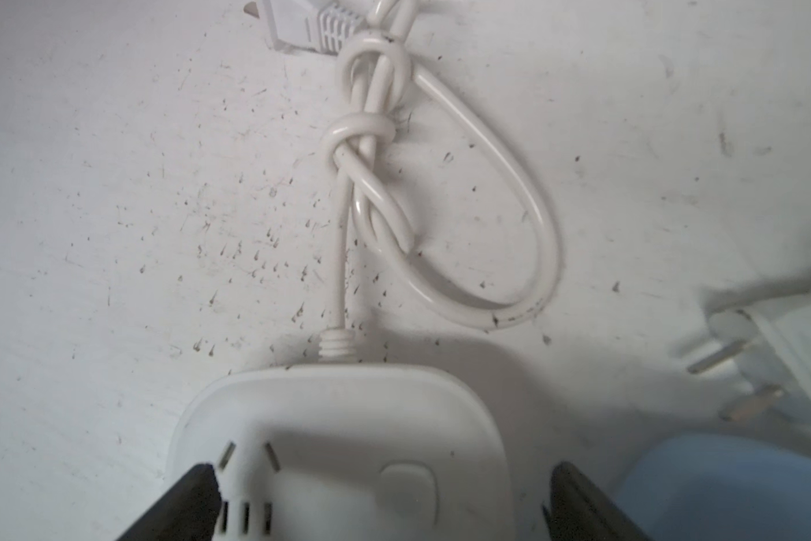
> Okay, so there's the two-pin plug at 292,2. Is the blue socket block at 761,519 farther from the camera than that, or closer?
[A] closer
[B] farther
[A] closer
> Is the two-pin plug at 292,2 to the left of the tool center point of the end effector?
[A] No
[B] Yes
[B] Yes
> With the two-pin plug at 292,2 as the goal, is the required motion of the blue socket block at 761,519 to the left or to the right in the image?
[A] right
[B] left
[B] left
